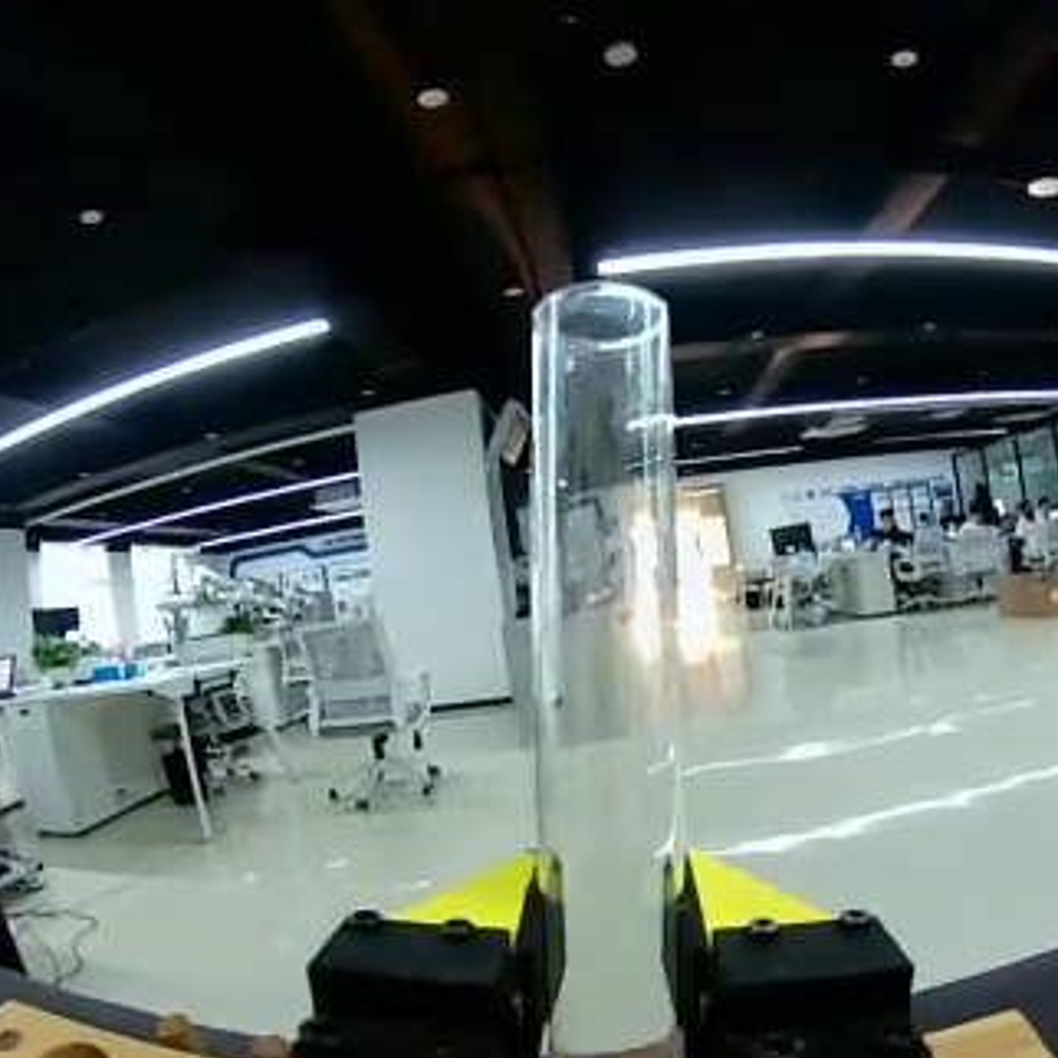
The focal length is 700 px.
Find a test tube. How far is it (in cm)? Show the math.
Position in the image: (609, 665)
Edge pixels: (539, 743), (677, 741)
Apparent size = √((677 - 539)² + (743 - 741)²) = 138 px
True size ≈ 1.9 cm
Depth = focal length × true size / apparent size = 700 × 1.9 / 138 = 9.6 cm
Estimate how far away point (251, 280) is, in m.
2.806
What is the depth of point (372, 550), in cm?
485.7
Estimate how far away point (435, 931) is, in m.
0.081
